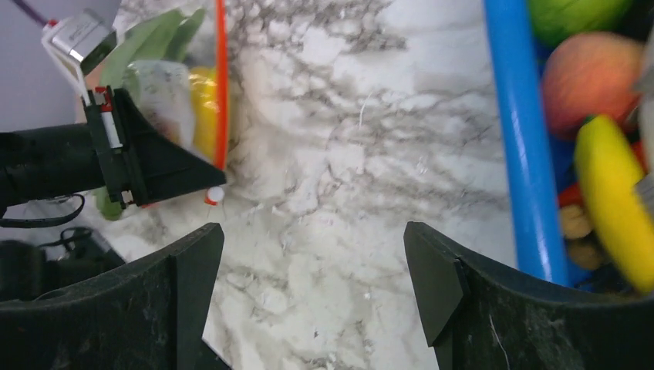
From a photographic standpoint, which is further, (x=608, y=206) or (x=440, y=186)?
(x=440, y=186)

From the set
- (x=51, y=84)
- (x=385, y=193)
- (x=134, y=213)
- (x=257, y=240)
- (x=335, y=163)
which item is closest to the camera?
(x=385, y=193)

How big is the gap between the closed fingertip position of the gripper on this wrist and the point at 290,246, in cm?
20.5

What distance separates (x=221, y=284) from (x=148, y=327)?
316mm

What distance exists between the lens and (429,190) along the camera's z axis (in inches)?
11.36

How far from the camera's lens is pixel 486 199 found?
10.50 inches

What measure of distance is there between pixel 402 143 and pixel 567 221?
147mm

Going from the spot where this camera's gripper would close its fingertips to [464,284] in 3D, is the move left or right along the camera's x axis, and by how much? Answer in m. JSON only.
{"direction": "right", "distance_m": 0.042}

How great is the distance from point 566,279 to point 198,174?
28.9cm

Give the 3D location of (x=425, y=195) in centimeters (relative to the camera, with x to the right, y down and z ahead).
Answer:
(8.3, 0.7, 29.0)

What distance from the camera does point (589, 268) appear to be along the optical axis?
20.5 cm

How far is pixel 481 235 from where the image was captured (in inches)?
10.42

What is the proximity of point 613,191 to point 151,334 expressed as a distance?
0.703ft

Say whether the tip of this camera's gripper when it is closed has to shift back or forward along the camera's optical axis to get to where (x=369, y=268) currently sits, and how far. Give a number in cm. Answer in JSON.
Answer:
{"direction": "forward", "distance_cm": 15.5}

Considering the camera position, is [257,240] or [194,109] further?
[257,240]

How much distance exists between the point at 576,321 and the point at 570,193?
0.638ft

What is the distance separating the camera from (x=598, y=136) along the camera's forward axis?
177mm

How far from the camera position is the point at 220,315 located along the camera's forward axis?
378 mm

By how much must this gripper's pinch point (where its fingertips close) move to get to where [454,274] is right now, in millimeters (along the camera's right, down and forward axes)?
(42, 6, -56)

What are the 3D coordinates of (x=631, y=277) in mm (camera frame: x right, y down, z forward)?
(155, 46, 170)

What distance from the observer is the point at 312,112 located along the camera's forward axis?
1.173 feet

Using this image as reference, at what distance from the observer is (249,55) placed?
16.30 inches

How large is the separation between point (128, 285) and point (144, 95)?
11.32 inches

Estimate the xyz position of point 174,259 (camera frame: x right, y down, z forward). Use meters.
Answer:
(-0.047, 0.022, 0.101)

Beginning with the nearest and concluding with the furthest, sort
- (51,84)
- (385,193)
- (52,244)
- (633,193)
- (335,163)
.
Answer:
(633,193) → (385,193) → (335,163) → (52,244) → (51,84)

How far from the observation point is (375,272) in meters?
0.301

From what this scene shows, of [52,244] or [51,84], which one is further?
[51,84]
